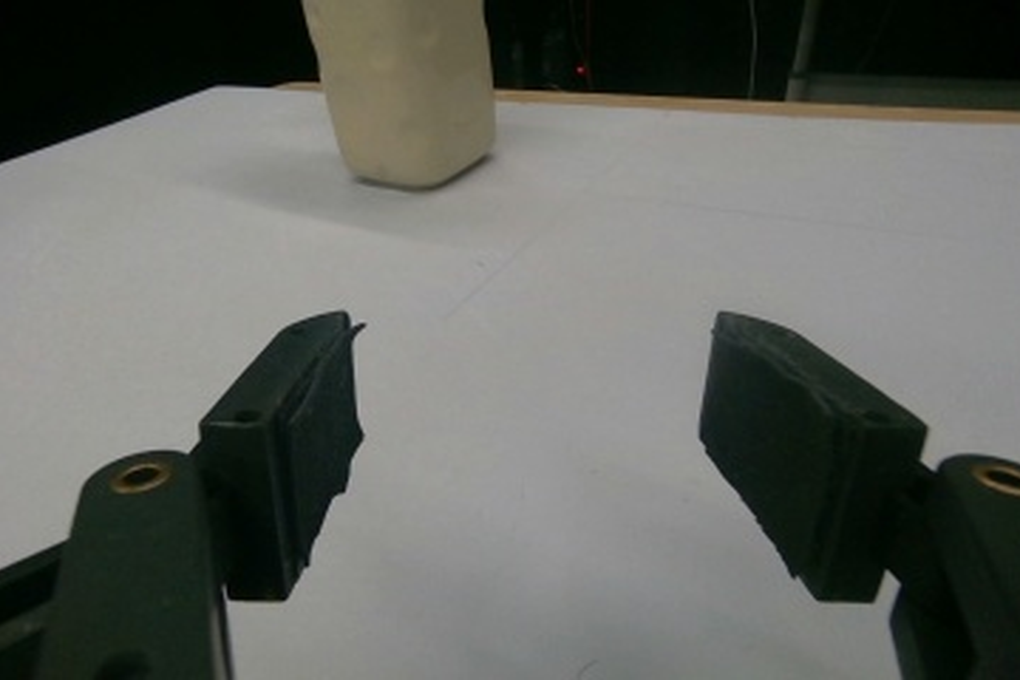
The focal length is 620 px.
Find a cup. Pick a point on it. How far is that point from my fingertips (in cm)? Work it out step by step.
Where the fingertips would meet: at (529, 375), depth ≈ 11.2 cm
Cup: at (403, 89), depth ≈ 32.1 cm
Forward = object depth − fingertip depth = 32.1 − 11.2 = 20.9 cm
Right of the fingertips ≈ -4.9 cm
Down from the fingertips ≈ -13.8 cm
Total distance = √(forward² + right² + down²) = √(20.9² + (-4.9)² + (-13.8)²) = 25.5 cm
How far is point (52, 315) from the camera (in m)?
0.292
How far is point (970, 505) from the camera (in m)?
0.061
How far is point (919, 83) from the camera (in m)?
1.348
